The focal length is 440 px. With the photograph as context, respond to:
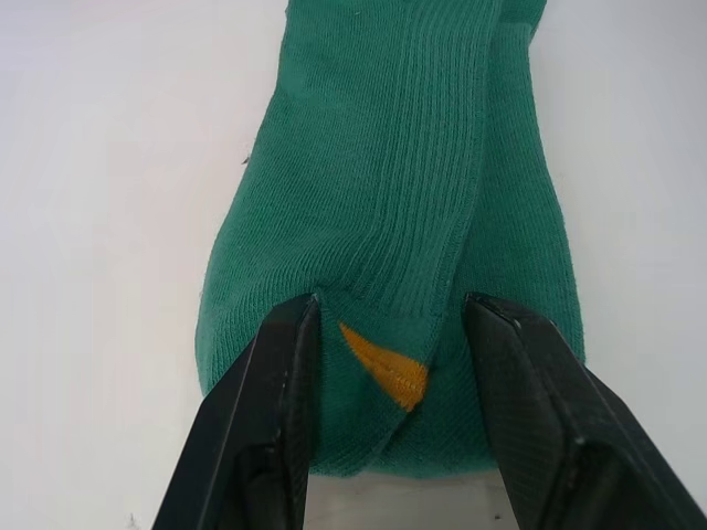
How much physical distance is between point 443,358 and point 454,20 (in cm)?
10.9

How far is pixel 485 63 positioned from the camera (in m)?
0.131

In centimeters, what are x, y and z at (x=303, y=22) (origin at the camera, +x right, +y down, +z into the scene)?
(-1.8, -8.6, 15.5)

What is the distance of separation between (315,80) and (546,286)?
0.094 meters

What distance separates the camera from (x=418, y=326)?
9.4 cm

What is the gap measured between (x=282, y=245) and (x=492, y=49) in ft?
0.310

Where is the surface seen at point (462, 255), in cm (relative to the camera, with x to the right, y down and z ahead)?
(2.6, -0.2, 10.4)

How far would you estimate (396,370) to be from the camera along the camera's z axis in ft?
0.291

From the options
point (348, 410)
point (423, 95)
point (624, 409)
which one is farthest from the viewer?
point (423, 95)

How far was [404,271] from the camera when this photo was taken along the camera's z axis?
100mm

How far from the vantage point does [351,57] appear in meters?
0.137

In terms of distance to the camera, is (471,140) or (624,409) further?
(471,140)

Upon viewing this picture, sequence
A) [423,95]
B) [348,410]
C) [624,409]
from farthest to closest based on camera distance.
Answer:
[423,95], [348,410], [624,409]

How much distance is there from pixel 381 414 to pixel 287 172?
0.227ft

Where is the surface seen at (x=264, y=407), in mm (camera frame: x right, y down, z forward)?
(-13, 20, 61)

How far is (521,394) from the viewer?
6.7cm

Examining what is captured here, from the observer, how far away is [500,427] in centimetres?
7.5

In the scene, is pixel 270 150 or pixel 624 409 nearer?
pixel 624 409

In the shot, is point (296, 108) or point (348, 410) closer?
point (348, 410)

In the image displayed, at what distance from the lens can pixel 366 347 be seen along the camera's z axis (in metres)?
0.092

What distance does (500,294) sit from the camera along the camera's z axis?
0.326ft

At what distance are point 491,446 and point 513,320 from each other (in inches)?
1.02
